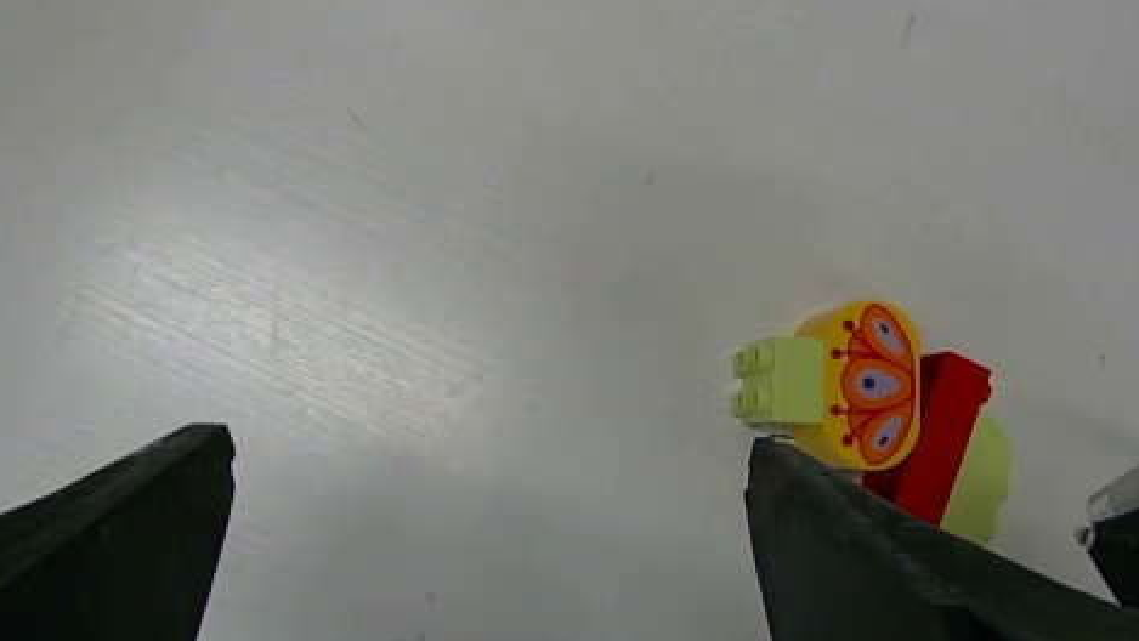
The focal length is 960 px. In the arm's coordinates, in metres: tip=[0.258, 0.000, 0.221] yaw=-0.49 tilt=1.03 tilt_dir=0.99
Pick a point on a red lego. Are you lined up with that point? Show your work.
Red lego: pixel (955, 387)
Where the gripper would land, going straight down: (422, 472)
Offset right in the picture ≈ 0.195 m
Offset up in the picture ≈ 0.034 m
Picture right, in the arm's axes = (cos(yaw), sin(yaw)) = (cos(-0.49), sin(-0.49)) = (0.882, -0.471)
Picture up, in the arm's axes = (-sin(yaw), cos(yaw)) = (0.471, 0.882)
Move = offset right × picture right + offset up × picture up = 0.195 × (0.882, -0.471) + 0.034 × (0.471, 0.882) = (0.188, -0.062) m
New position = tip + move = (0.258, 0.000) + (0.188, -0.062) = (0.446, -0.062) m
Distance to move = √(0.188² + (-0.062)²) = 0.198 m
Lined up (within 0.02 m)? 0.198 ≥ 0.02, so no
